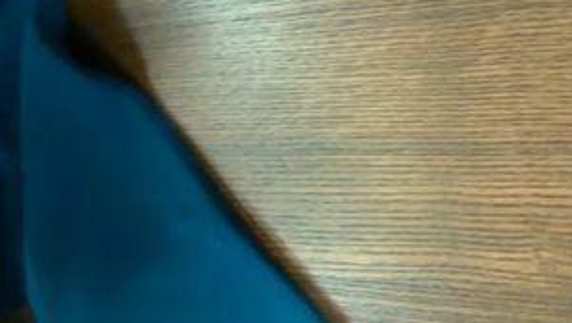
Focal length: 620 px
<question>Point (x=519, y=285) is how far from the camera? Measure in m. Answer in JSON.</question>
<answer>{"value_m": 0.226}</answer>
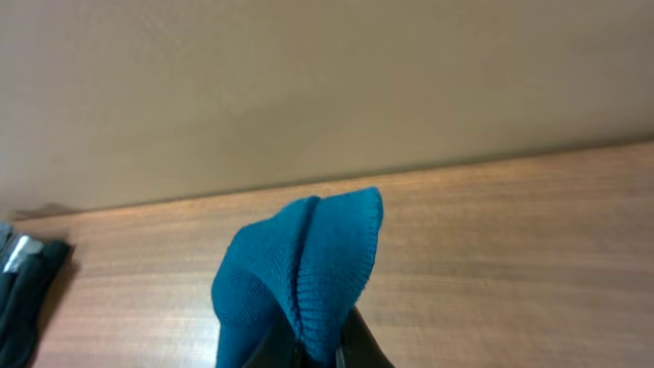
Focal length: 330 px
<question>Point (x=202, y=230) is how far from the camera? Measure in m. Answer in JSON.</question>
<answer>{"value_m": 0.385}</answer>
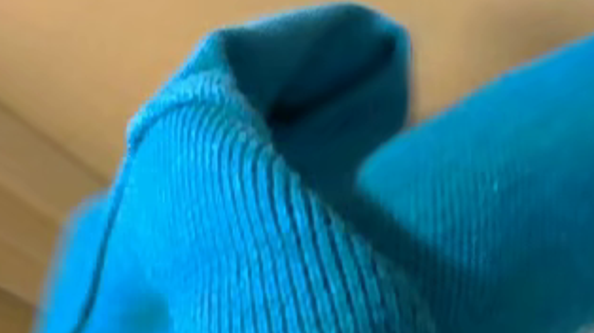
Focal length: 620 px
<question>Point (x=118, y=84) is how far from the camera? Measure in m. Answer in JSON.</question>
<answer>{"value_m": 0.355}</answer>
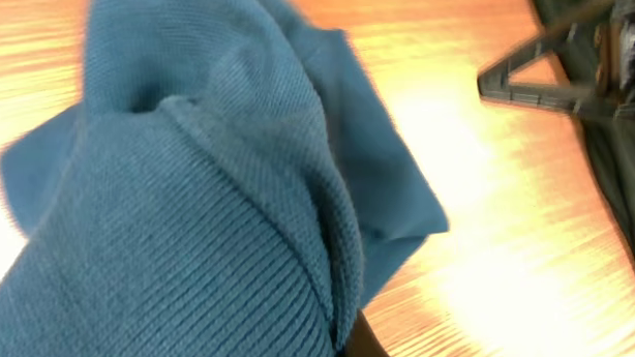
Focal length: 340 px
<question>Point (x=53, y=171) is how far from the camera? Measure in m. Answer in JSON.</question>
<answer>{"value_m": 0.209}</answer>
